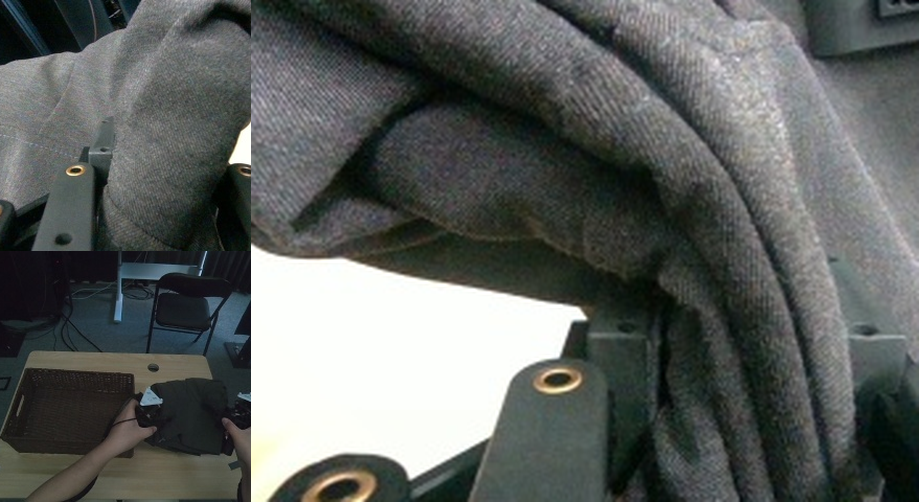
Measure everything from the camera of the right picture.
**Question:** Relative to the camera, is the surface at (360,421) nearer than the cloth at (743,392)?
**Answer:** No

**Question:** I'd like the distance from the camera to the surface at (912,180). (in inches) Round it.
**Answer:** 5 in

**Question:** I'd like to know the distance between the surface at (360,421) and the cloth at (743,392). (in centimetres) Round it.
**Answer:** 24 cm

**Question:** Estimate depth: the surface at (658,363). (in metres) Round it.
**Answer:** 0.08 m

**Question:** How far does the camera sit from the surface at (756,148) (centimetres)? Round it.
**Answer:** 7 cm

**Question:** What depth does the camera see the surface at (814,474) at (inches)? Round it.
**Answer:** 3 in

